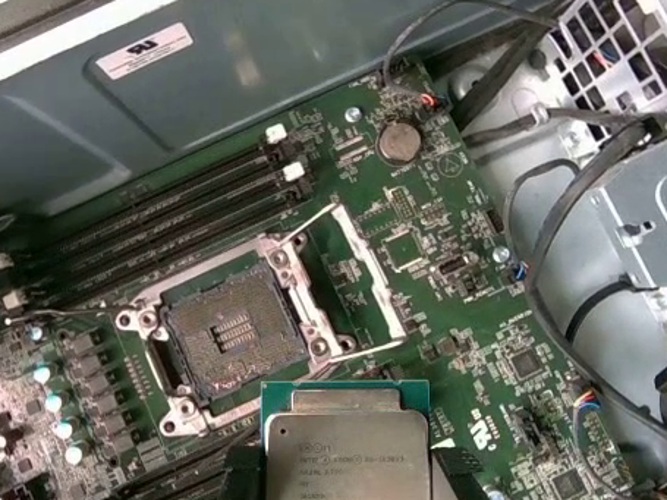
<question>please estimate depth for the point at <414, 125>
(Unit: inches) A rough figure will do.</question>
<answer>11 inches</answer>
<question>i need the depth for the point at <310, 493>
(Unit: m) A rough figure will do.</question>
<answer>0.15 metres</answer>
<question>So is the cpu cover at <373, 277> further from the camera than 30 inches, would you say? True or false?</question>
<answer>False</answer>
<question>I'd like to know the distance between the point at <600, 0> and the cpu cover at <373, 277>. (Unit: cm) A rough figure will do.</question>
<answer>16 centimetres</answer>
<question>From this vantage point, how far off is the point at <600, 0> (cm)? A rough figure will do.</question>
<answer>25 centimetres</answer>
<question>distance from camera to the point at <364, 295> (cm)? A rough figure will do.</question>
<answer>29 centimetres</answer>
